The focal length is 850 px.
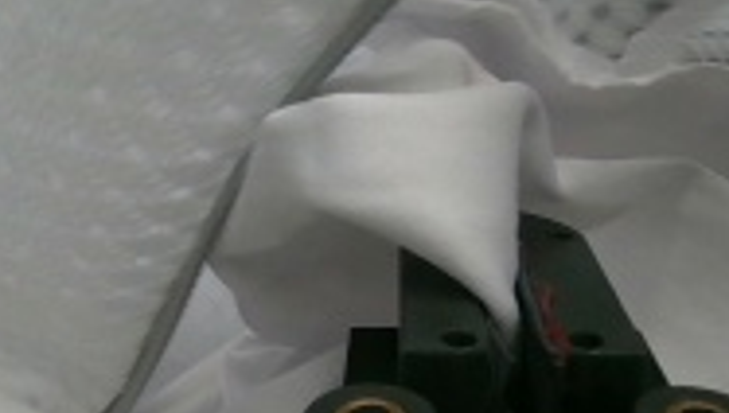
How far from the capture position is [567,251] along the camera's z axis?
9.9 centimetres

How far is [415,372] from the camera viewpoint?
0.256 ft

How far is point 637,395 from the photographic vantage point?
76 millimetres

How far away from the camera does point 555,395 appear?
7.6cm

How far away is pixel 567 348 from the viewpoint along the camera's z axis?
76 mm
